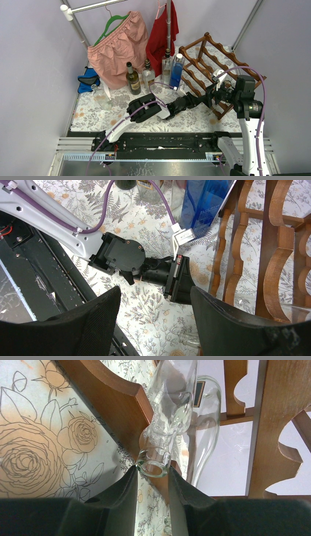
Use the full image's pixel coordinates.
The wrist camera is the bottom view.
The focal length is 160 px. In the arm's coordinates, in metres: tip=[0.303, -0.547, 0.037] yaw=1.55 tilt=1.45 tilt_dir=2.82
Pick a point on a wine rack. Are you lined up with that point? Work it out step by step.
Wine rack: pixel (121, 408)
Where the gripper would land if it went straight down: (154, 469)
Error right in the image ~ -0.054 m
Error up in the image ~ 0.034 m
Image right, in the arm's axes = (cos(yaw), sin(yaw)) = (cos(1.55), sin(1.55)) = (0.021, 1.000)
Image up, in the arm's axes = (-sin(yaw), cos(yaw)) = (-1.000, 0.021)
Move = error right * image right + error up * image up = -0.054 * (0.021, 1.000) + 0.034 * (-1.000, 0.021) = (-0.035, -0.053) m
Goal = tip + move = (0.303, -0.547) + (-0.035, -0.053) = (0.268, -0.600) m
Distance to move = sqrt((-0.035)**2 + (-0.053)**2) = 0.064 m
Lined up (within 0.02 m)? 0.064 >= 0.02, so no
